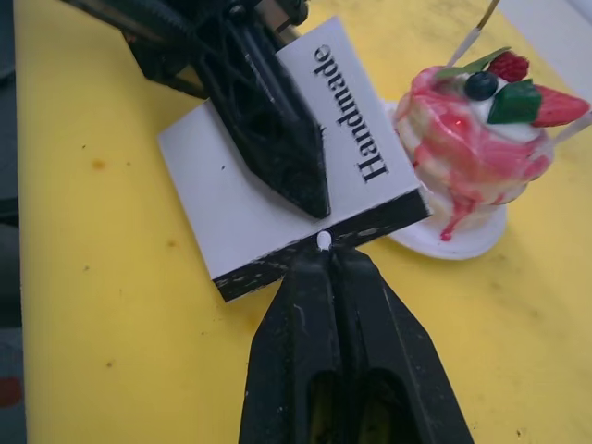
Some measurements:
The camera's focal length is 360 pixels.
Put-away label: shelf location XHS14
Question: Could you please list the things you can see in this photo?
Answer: A white box with black sides and a small fruit-topped cake on a white base are on a yellow surface, with black gripper fingers in front.

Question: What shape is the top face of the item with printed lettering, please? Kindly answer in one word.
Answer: Rectangular

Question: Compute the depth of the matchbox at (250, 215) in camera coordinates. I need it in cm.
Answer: Around 13.6 cm.

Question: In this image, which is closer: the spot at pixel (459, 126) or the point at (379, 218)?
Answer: The closer one is the point at (379, 218).

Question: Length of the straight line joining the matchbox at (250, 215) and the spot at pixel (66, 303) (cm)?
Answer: 8.2 cm

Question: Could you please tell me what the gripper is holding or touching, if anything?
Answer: Possibly touching the box

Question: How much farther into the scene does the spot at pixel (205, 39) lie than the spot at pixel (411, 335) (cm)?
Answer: Estimated 5.9 cm.

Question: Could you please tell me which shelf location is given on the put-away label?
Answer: The shelf location is XHS14.

